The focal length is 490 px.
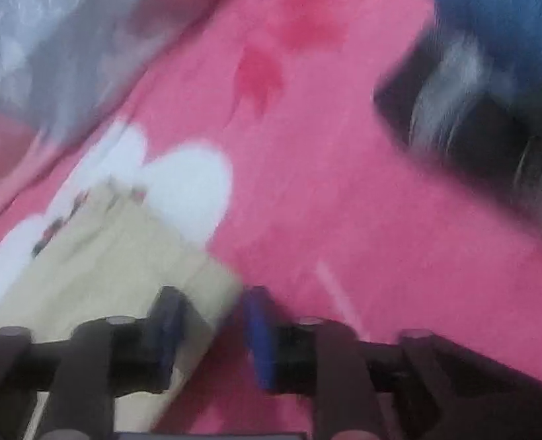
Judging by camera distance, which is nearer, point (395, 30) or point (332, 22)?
point (395, 30)

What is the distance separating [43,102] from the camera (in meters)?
0.361

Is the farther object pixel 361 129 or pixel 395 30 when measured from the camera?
pixel 395 30

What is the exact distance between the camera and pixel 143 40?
1.196 ft

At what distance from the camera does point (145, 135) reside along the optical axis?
292mm

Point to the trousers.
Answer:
(96, 265)

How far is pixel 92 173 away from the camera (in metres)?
0.304

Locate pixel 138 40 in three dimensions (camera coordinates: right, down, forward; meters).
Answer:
(-0.103, -0.142, 0.363)

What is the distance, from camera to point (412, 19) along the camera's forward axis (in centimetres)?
20.8

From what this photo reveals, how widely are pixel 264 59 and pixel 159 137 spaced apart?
7.5 cm

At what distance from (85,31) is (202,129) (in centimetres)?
17.5

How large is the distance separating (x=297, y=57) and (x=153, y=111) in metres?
0.110

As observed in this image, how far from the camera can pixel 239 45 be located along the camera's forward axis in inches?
11.64

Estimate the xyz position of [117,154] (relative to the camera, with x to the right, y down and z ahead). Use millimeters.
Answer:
(-96, -41, 299)

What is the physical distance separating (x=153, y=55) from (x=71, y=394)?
13.46 inches

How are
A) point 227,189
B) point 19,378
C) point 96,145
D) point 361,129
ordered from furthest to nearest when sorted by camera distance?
point 96,145 > point 227,189 > point 361,129 > point 19,378

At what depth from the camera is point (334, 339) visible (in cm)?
9.5

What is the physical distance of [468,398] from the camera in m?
0.067
